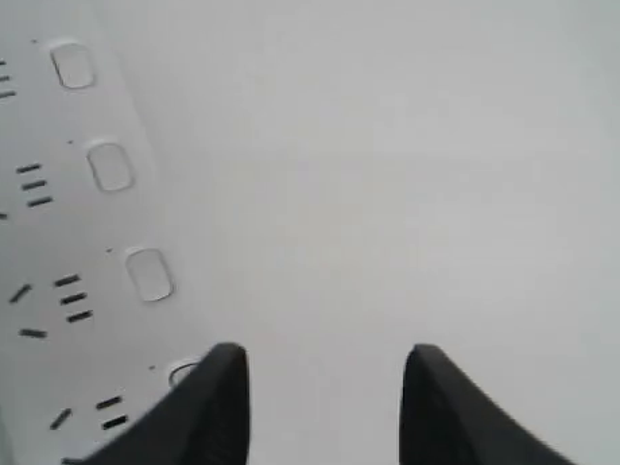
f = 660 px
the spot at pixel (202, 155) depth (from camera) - 10.8 inches.
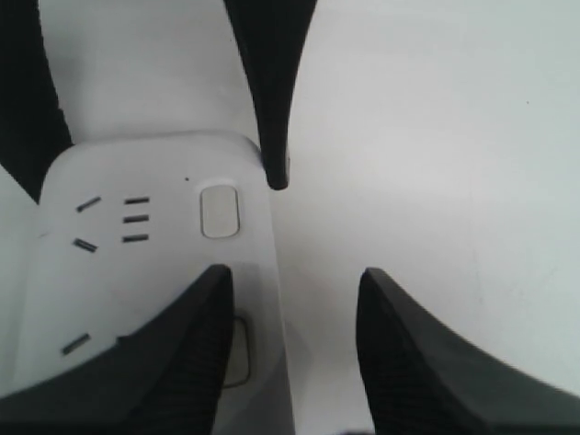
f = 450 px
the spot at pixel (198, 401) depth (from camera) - 3.4 inches.
